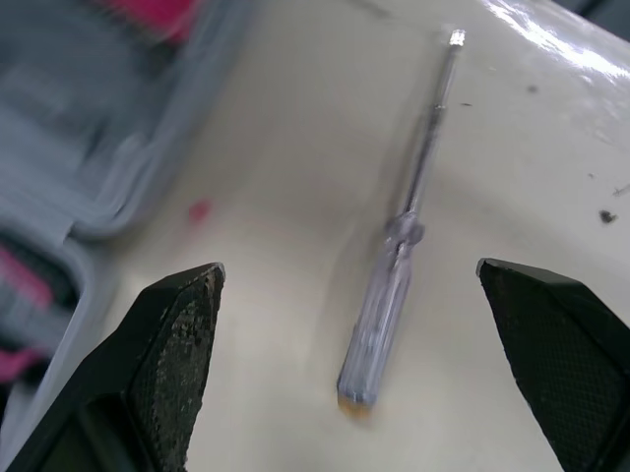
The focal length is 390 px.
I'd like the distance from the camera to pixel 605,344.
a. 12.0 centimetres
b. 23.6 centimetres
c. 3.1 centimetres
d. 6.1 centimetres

d

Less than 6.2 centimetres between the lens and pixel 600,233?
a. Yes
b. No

b

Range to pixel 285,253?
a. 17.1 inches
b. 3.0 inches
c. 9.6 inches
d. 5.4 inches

d

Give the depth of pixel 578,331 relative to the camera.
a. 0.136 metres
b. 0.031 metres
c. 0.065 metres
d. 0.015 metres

c

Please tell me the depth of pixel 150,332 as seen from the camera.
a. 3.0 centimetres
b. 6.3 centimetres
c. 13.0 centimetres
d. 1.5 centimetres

b

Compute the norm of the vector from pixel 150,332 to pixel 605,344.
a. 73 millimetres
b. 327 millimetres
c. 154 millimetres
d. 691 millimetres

a

